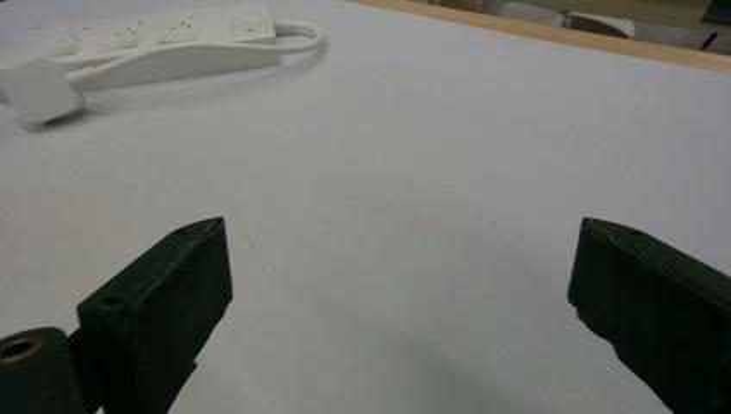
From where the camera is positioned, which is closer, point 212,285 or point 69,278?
point 212,285

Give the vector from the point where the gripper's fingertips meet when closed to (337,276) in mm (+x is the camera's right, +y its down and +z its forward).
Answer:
(-21, 25, 54)

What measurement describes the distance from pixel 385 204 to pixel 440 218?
1.15 inches

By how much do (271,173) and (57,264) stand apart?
0.364 feet

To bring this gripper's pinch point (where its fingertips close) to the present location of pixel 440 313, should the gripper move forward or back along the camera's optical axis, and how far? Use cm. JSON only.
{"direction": "forward", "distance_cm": 4.0}

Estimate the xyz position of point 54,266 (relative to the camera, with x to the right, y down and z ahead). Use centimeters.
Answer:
(-14.6, 2.8, 17.5)

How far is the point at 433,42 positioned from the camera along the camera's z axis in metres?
0.335

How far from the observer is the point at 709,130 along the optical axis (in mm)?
232

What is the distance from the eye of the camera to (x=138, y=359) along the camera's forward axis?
61mm

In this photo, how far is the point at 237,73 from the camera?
0.306 metres

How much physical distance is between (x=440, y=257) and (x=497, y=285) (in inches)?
1.06

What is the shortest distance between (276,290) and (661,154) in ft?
0.753

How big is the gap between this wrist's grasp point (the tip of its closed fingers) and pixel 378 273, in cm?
6.0

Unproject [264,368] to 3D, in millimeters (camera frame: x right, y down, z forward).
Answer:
(-37, 60, 139)

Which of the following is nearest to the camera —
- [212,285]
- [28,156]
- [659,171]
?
[212,285]

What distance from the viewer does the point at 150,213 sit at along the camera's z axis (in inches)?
7.81

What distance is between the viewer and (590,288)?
7.7cm

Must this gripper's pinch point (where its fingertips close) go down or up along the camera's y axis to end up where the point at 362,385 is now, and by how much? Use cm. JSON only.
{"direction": "down", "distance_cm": 5.8}

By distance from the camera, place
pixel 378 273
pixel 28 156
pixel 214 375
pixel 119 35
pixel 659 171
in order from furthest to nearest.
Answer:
1. pixel 119 35
2. pixel 28 156
3. pixel 659 171
4. pixel 378 273
5. pixel 214 375

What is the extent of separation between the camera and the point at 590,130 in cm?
23.7

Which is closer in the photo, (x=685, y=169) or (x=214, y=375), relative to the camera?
(x=214, y=375)

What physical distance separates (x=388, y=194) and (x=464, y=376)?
0.099 metres

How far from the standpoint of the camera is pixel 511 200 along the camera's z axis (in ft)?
0.642

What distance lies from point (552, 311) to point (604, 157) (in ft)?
0.381

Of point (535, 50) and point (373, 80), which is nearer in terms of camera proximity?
point (373, 80)

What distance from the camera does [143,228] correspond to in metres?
0.191

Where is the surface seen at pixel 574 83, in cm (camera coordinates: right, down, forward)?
(15.7, -9.2, 27.8)
